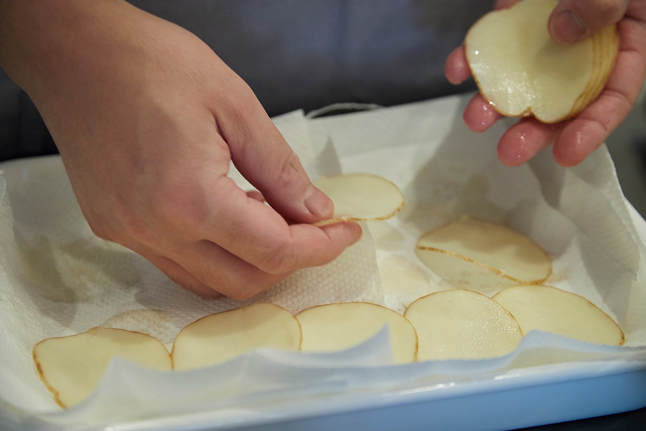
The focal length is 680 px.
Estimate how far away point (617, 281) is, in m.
0.413
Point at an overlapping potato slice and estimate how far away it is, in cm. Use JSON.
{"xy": [92, 360], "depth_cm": 35.3}
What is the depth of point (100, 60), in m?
0.344
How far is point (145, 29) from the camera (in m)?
0.351
